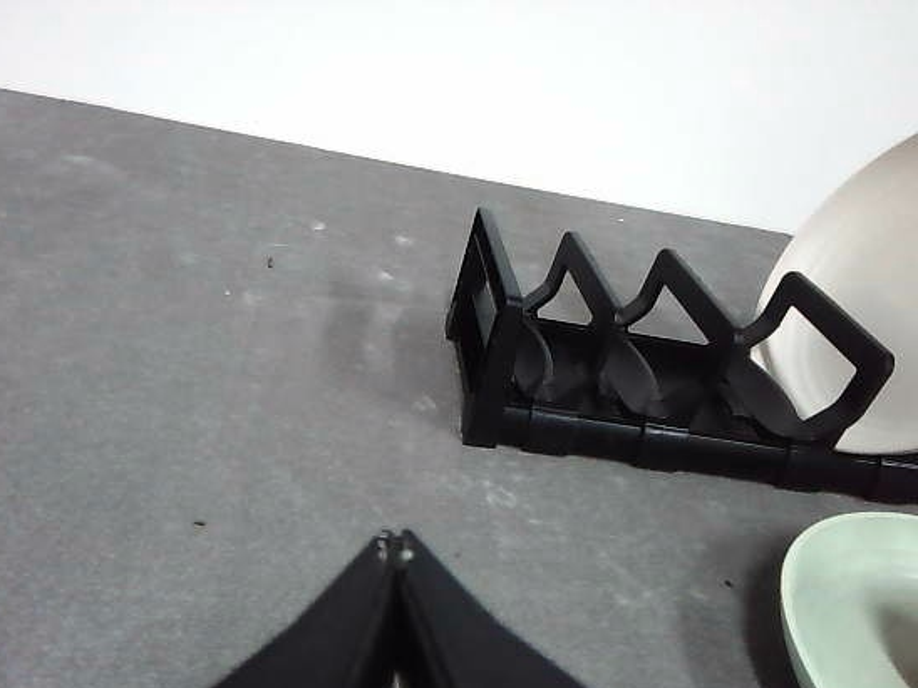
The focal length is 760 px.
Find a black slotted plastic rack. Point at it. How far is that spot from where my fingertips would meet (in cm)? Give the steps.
Where the fingertips would meet: at (393, 556), depth ~ 13.3 cm
Black slotted plastic rack: at (595, 389), depth ~ 41.2 cm
Forward = object depth - fingertip depth = 41.2 - 13.3 = 27.9 cm
Right of the fingertips ~ 10.9 cm
Down from the fingertips ~ -3.4 cm
Total distance = sqrt(forward**2 + right**2 + down**2) = sqrt(27.9**2 + 10.9**2 + (-3.4)**2) = 30.1 cm
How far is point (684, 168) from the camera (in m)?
0.744
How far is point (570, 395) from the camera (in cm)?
39.4
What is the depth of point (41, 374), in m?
0.345
